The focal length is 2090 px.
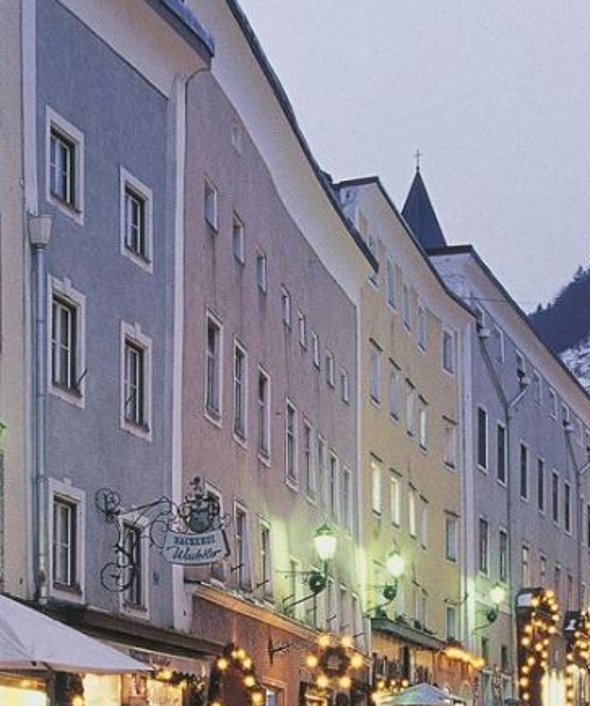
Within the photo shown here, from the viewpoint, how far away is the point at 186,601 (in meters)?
32.7

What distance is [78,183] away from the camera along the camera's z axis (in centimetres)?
2828

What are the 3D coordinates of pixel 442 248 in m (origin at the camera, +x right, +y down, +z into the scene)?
(4.96, -3.51, 70.03)

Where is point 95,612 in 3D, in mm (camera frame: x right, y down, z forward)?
(-2553, 3309, 26601)

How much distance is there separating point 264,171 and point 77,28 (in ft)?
41.6

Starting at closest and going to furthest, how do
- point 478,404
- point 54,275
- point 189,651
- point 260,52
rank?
point 54,275 → point 189,651 → point 260,52 → point 478,404

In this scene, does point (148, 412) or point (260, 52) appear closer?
point (148, 412)

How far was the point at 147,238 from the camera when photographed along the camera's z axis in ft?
104

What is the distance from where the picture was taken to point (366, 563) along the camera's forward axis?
5193 centimetres

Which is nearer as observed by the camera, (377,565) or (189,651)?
(189,651)

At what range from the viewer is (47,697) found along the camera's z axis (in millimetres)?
25903

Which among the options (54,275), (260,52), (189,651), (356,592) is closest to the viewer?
(54,275)

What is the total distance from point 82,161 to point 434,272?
113 feet

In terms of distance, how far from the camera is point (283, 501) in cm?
4178

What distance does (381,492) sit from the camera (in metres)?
54.7

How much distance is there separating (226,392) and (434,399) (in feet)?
89.7

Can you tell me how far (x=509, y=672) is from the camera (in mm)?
72161

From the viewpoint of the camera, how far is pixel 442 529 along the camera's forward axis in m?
63.1

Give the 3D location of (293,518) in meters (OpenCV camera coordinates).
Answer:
(-0.03, 3.39, 42.82)

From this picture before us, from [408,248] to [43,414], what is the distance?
3323 cm

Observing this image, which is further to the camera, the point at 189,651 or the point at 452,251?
the point at 452,251

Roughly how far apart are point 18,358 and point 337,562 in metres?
23.1

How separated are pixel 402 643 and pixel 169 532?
2715cm
